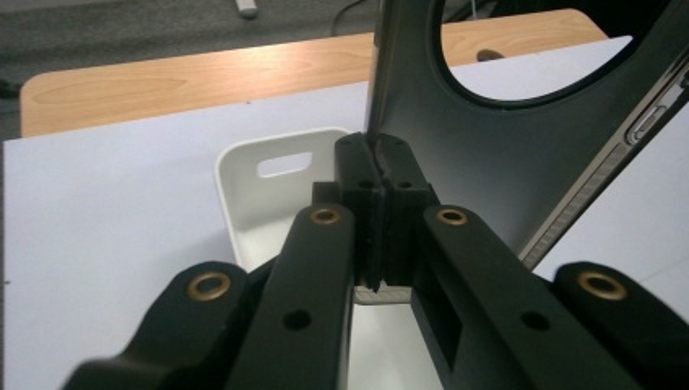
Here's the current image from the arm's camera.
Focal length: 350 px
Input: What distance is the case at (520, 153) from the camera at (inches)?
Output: About 5.0in.
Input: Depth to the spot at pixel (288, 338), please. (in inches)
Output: About 1.9in.
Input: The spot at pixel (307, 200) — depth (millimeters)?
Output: About 296mm.
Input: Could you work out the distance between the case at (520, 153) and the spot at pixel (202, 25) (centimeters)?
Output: About 142.6cm.
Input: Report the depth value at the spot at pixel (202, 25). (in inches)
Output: About 50.4in.
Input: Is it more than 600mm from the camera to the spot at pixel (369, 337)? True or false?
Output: False.
